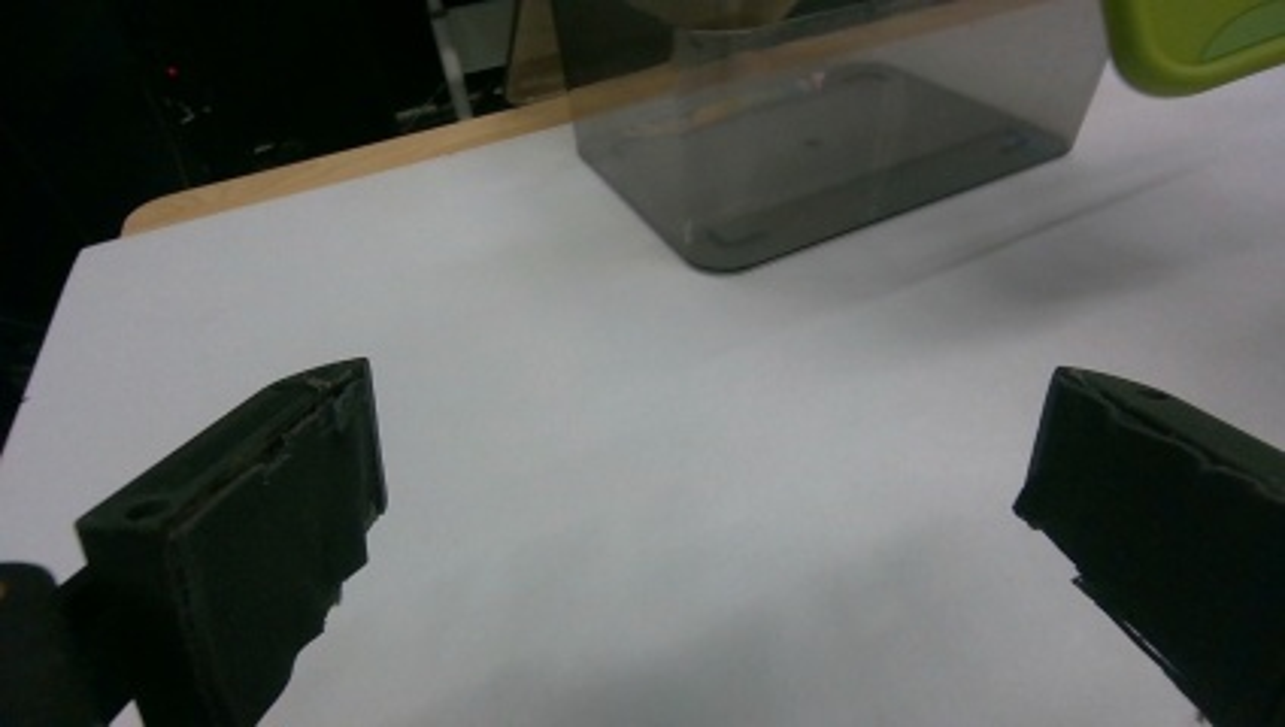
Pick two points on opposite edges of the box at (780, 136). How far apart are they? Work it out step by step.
Real span ≈ 25.3 cm
Edges: (577, 136), (1074, 136)
Span in pixels = 1074 - 577 = 497 px
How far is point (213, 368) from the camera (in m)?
0.27
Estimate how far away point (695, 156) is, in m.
0.25
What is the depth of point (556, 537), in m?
0.20
